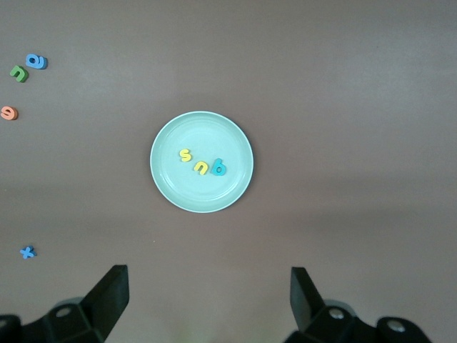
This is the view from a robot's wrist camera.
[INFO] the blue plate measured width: 20.0 cm
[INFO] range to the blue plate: 54.3 cm
